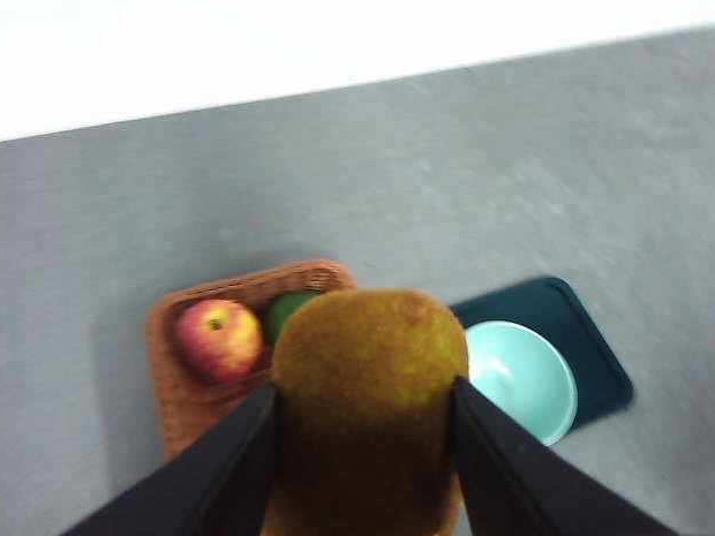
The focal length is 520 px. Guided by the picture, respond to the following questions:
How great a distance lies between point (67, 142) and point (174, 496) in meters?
0.684

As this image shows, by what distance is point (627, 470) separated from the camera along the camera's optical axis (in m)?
0.515

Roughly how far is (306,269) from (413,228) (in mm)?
178

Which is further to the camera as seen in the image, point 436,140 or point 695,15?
point 695,15

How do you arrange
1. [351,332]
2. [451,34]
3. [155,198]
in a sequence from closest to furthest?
1. [351,332]
2. [155,198]
3. [451,34]

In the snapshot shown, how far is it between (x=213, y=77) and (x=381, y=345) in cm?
63.4

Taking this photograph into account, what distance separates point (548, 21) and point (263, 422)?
33.87 inches

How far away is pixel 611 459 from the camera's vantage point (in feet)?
1.704

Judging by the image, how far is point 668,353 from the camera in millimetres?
587

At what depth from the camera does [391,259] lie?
610mm

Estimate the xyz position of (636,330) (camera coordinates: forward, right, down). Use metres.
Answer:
(0.598, 0.319, 0.072)

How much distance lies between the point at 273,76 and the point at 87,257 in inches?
12.83

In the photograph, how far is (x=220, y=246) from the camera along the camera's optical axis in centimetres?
59.6

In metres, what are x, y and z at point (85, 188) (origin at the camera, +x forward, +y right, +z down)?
(0.616, -0.315, -0.092)

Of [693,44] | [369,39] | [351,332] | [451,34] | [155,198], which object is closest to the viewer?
[351,332]

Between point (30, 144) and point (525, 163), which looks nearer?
point (30, 144)

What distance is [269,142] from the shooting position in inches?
26.93

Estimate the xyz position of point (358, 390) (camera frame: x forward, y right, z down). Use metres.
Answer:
(0.108, 0.000, 0.025)

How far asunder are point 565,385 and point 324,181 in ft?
1.197

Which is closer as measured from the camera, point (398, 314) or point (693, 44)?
point (398, 314)

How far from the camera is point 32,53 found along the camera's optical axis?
0.555 metres

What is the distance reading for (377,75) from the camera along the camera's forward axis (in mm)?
759

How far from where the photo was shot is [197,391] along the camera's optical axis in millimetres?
485
